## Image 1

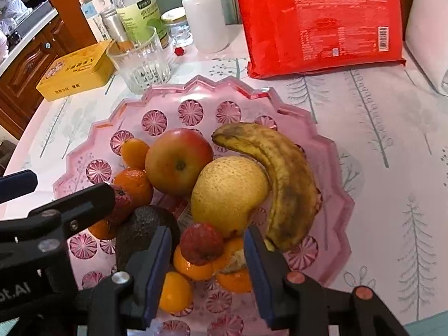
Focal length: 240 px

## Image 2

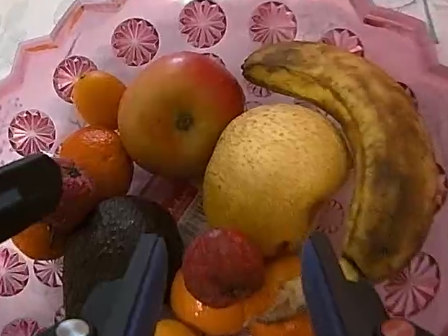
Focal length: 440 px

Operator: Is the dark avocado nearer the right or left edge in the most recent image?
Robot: left
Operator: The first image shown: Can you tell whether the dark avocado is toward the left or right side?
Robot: left
